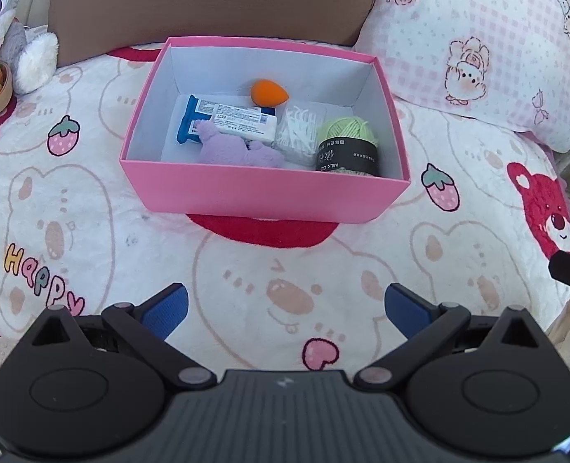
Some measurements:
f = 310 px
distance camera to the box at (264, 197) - 31 cm
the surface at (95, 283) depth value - 29 cm
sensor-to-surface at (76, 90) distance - 39 cm
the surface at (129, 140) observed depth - 26 cm
